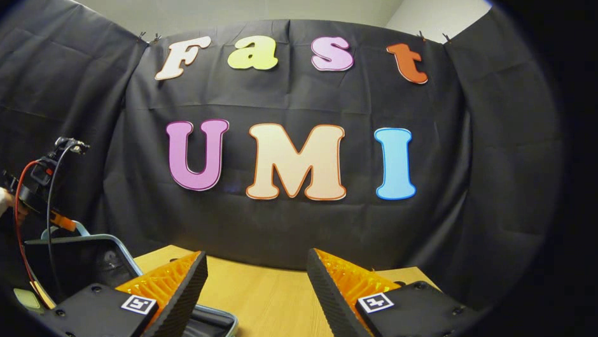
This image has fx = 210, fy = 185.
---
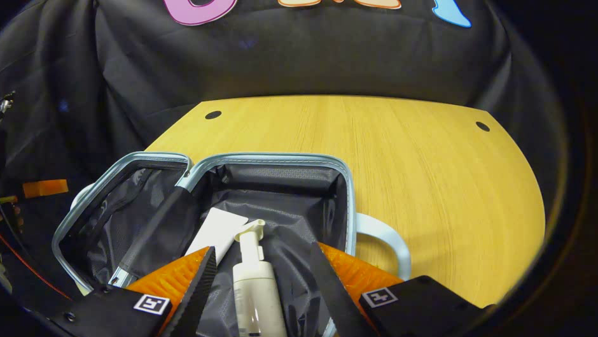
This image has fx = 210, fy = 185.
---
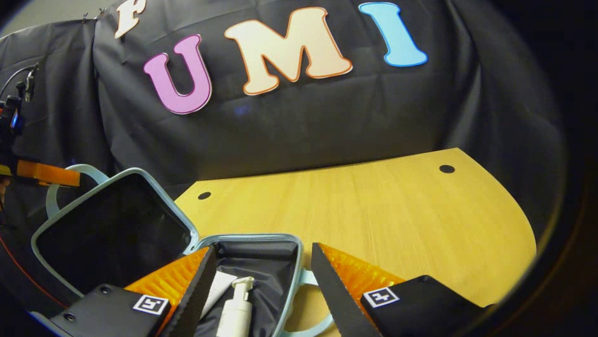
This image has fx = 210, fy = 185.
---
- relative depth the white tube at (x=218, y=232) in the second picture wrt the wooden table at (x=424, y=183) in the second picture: -3.2 in.
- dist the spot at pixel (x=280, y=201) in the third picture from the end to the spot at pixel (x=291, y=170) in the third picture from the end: 5.4 in.
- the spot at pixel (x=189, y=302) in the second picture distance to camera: 2.7 in.
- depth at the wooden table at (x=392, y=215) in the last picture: 17.9 in.
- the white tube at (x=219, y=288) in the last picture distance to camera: 11.7 in.
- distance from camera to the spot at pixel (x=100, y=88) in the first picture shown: 22.5 in.
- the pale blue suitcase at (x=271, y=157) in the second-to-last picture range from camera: 10.7 in.
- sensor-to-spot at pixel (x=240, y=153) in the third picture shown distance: 29.0 in.
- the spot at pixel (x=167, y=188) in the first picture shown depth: 29.1 in.
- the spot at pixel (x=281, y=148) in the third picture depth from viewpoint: 28.5 in.
